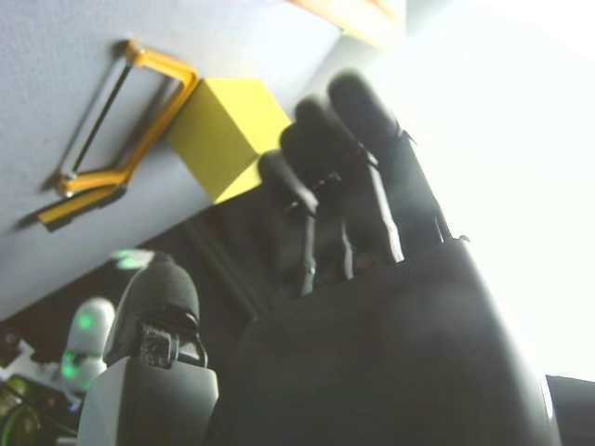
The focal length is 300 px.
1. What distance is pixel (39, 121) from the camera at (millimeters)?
245 mm
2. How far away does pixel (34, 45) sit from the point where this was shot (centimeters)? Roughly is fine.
19 cm
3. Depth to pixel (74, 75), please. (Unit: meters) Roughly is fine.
0.23 m
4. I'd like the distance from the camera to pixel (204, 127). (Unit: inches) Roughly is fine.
15 in
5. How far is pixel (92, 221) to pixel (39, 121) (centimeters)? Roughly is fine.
28 cm
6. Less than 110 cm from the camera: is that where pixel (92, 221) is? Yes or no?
Yes
